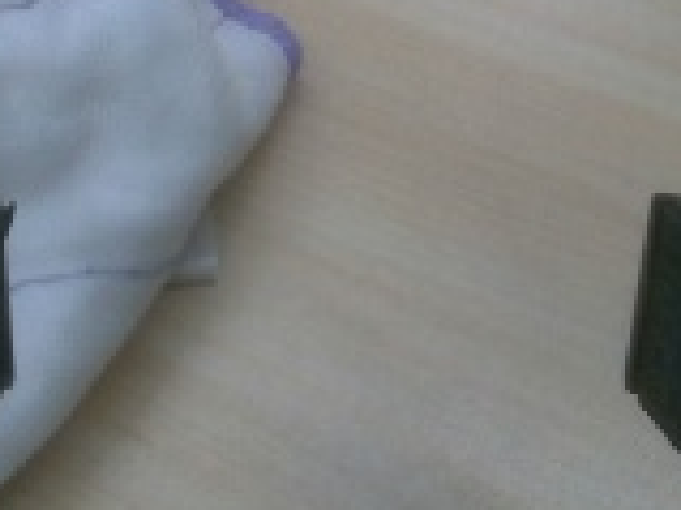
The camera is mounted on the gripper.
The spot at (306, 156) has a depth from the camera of 165 mm.
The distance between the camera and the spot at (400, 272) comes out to 156 mm.
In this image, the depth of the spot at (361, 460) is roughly 141 mm.
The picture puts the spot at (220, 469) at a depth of 139 mm.
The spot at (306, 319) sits 150 mm from the camera.
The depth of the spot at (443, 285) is 155 mm.
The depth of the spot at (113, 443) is 139 mm.
